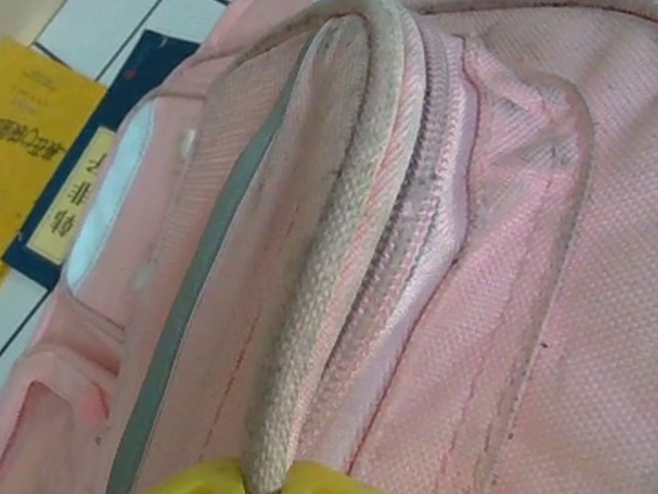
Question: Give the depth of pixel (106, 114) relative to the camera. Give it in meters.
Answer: 0.461 meters.

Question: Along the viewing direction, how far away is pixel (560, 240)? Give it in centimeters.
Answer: I'd say 12.6 centimeters.

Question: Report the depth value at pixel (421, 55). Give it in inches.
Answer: 4.5 inches.

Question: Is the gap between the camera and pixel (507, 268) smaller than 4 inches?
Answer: No

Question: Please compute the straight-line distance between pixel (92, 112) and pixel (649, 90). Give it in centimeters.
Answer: Approximately 40.6 centimeters.

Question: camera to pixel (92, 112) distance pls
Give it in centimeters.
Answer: The camera is 47.2 centimeters from pixel (92, 112).

